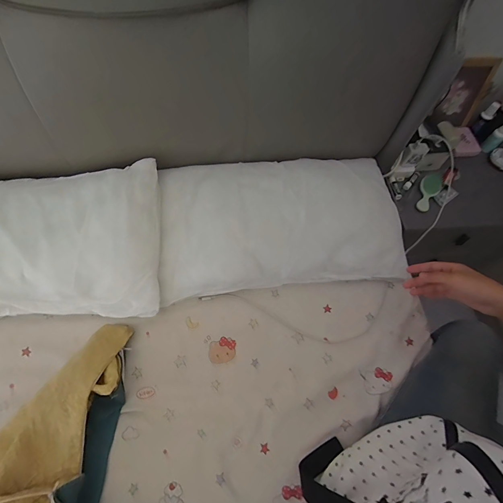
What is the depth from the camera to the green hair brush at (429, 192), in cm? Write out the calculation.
Edges: (441, 173), (417, 209)
True span across the line of sight ≈ 11.8 cm
Apparent span = √((441 − 417)² + (209 − 173)²) = 43 px
Focal length ≈ 310 px
Distance from the camera = focal length × true span ÷ apparent span = 310 × 11.8 ÷ 43 = 85.1 cm
